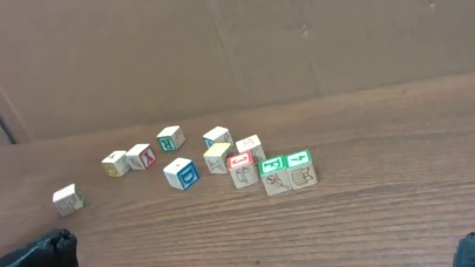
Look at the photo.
> Not the length, the width: how wide is the whitish cube near (x=181, y=172)?
Roughly 4.1 centimetres.
> ok so the pale cube near (x=275, y=176) and the whitish cube near (x=181, y=172), which one is further away from the camera in this shot
The whitish cube.
